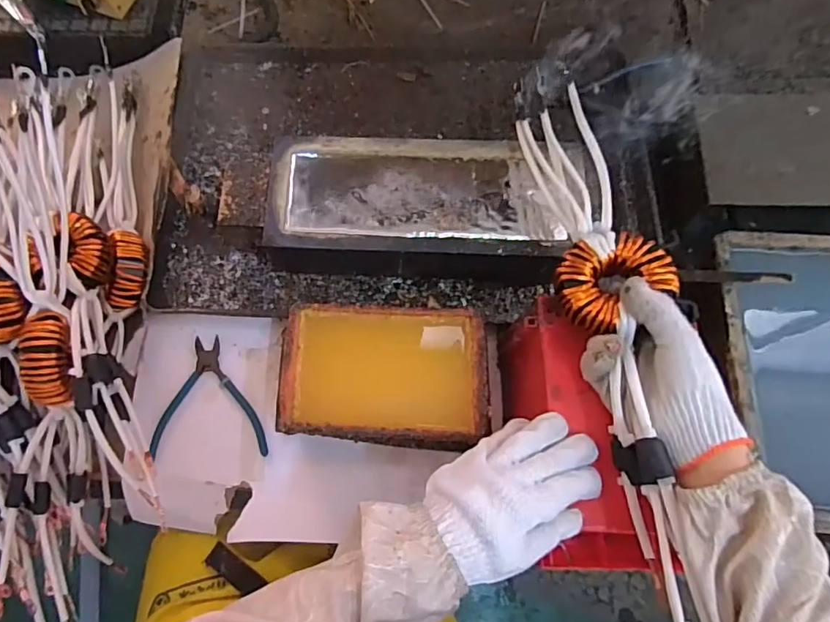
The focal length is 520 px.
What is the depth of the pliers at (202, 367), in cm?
57.8
